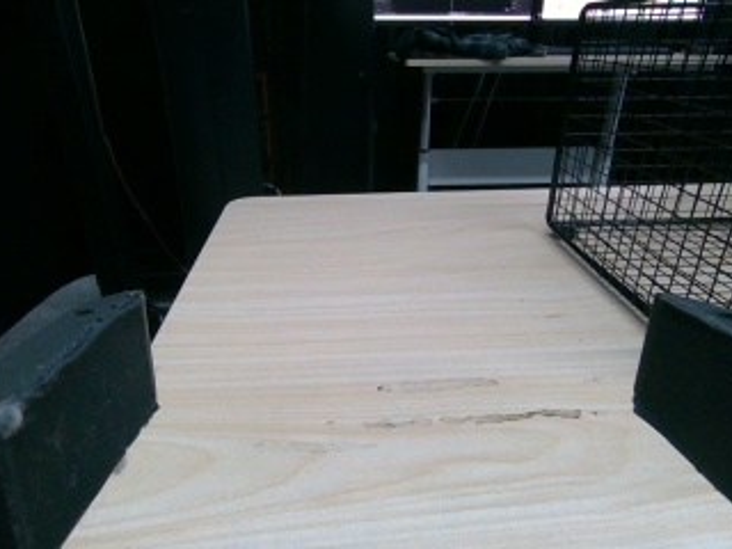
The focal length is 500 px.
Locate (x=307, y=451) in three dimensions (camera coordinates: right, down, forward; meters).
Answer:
(-0.023, 0.070, 0.196)

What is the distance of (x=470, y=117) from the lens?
203.1 cm

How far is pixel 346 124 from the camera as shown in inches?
65.21

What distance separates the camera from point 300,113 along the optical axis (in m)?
1.788

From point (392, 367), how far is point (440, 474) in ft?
0.227

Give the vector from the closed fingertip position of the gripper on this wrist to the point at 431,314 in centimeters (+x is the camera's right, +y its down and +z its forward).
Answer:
(3.2, 1.6, 18.0)

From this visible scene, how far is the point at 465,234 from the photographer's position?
0.408 metres

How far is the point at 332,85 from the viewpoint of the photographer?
5.323 ft

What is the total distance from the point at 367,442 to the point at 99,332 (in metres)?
0.151

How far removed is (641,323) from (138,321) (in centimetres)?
28.3

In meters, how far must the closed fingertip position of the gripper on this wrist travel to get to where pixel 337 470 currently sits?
0.101

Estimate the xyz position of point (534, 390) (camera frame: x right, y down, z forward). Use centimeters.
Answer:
(7.7, 5.3, 23.1)

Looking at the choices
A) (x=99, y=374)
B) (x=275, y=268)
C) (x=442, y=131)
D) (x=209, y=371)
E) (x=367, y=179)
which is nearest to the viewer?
(x=99, y=374)

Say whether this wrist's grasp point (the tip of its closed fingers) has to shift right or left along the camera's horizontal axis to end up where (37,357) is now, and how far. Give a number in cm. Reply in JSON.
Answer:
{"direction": "left", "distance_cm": 4.8}

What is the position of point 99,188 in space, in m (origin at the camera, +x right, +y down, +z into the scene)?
(-0.685, -0.221, 1.249)

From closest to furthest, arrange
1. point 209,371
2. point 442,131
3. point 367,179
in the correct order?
point 209,371 → point 367,179 → point 442,131

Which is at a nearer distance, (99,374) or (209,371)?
(99,374)

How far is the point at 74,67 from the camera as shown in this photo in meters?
1.136

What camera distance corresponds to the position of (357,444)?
0.656ft

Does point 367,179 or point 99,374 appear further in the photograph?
point 367,179

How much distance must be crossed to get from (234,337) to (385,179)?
1859 mm

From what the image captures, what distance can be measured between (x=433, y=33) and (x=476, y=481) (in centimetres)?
148.6

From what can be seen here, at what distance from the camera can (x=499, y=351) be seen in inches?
10.25

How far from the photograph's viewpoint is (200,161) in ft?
4.866

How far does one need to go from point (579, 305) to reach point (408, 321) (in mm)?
107

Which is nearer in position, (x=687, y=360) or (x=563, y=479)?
(x=687, y=360)

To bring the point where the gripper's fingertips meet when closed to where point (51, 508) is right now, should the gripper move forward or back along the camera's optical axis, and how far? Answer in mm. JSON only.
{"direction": "back", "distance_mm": 56}
